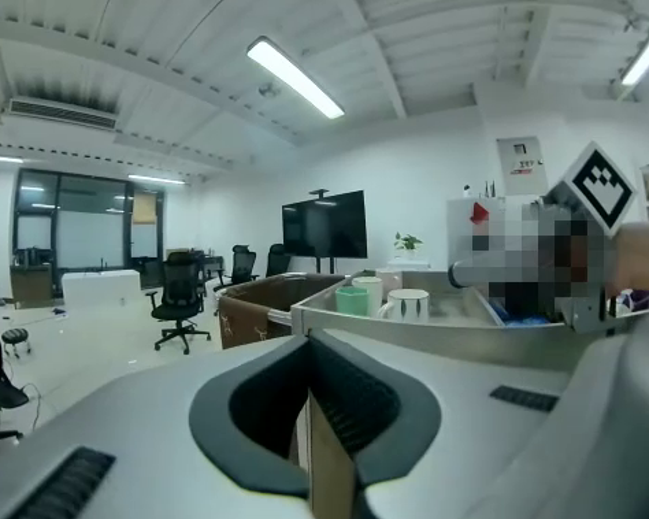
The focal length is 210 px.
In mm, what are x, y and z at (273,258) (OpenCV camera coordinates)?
(-814, -13, 3229)

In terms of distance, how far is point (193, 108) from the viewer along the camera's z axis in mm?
1890

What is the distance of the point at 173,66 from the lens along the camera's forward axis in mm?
1152

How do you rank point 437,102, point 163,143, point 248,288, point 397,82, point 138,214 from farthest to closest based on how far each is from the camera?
point 138,214
point 163,143
point 437,102
point 397,82
point 248,288

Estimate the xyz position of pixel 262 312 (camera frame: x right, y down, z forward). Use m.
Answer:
(-0.129, 0.115, 0.422)

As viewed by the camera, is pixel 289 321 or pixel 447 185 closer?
pixel 289 321

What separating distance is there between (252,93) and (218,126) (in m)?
0.934

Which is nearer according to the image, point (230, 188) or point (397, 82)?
point (397, 82)

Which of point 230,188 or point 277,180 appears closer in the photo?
point 277,180

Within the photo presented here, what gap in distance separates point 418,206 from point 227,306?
2313mm

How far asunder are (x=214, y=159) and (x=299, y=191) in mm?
2084

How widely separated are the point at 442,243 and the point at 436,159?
0.950 metres

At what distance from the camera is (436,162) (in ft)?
6.770

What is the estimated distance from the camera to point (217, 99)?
1.685 meters

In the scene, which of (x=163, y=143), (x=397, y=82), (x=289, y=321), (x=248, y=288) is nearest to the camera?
(x=289, y=321)

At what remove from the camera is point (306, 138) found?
2.895 meters

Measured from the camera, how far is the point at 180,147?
2830mm

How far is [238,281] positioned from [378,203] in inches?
95.76

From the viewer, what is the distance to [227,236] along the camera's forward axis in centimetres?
402.6

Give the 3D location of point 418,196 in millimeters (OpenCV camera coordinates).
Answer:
(1093, -702, 2224)

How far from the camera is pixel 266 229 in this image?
3.466 meters

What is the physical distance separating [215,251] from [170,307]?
2.493 m

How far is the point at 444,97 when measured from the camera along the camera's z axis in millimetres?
1879
